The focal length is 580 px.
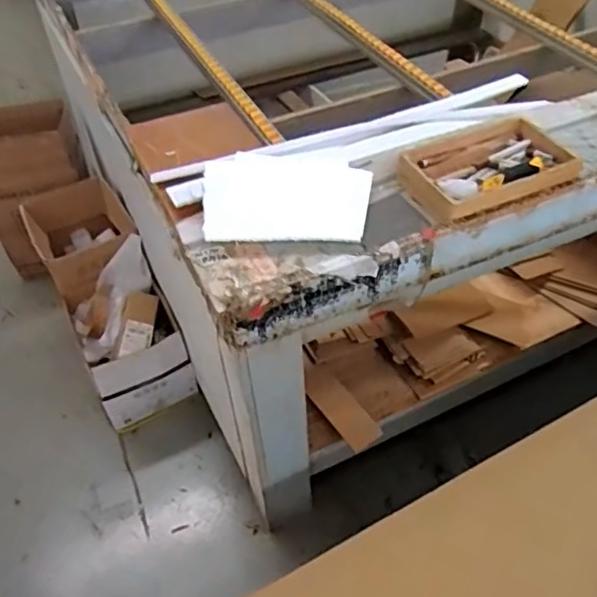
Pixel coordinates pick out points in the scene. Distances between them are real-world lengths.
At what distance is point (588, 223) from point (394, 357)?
0.512m

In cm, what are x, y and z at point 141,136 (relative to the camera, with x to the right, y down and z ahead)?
(-35.5, -36.7, 130.4)

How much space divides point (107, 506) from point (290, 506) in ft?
1.622

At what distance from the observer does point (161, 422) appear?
5.462ft

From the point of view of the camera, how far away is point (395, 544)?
0.804m

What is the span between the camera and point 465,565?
2.426 feet

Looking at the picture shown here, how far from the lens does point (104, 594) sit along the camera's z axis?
136.6 centimetres

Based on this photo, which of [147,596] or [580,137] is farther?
[147,596]

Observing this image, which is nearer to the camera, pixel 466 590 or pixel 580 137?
pixel 466 590

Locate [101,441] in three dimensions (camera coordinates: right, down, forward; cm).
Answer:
(-56.2, 40.8, 165.2)

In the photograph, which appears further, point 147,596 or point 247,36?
point 247,36

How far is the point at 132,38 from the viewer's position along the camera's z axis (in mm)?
1762

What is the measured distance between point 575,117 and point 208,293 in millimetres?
838

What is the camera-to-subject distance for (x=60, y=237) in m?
1.896

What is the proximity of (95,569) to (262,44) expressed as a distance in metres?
1.750

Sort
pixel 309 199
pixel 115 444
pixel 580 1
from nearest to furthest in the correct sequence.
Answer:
pixel 309 199 → pixel 115 444 → pixel 580 1

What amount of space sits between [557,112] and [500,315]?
55.1cm

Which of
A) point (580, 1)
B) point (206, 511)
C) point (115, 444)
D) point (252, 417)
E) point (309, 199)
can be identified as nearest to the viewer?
point (309, 199)

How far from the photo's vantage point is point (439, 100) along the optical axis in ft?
4.304

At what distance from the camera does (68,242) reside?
190.9 centimetres

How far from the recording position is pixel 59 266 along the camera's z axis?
1.666 meters

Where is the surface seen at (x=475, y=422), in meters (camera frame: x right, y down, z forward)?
(0.491, 0.345, 1.604)

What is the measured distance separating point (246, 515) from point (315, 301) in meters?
0.780
